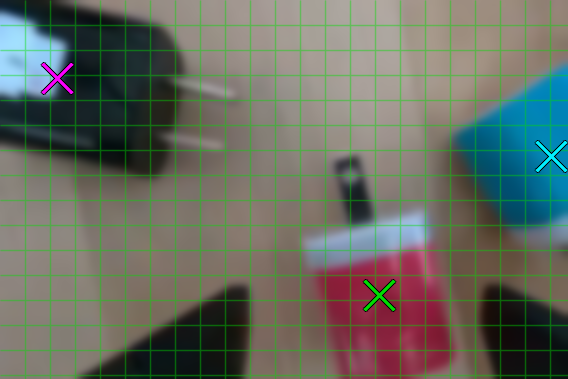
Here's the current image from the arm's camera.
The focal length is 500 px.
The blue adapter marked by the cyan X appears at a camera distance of 4.3 in.
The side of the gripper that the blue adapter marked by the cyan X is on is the right.
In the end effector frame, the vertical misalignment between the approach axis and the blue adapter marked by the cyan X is 1.2 in up.
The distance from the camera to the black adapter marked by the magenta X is 3.8 in.
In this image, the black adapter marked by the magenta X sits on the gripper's left.
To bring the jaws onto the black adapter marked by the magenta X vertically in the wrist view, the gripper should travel 1.9 in up.
